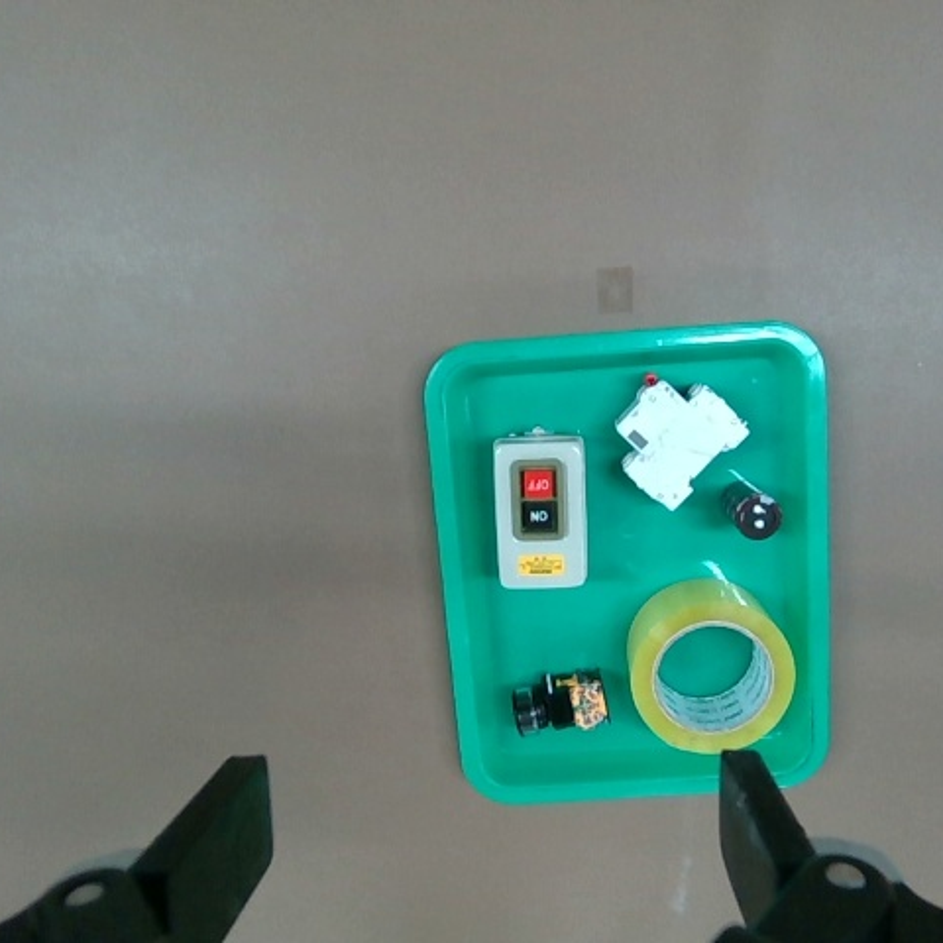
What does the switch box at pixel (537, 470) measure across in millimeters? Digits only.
57

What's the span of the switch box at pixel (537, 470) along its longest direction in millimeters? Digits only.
101

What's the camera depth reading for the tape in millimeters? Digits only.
530

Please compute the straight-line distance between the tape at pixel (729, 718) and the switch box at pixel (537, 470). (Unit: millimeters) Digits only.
223

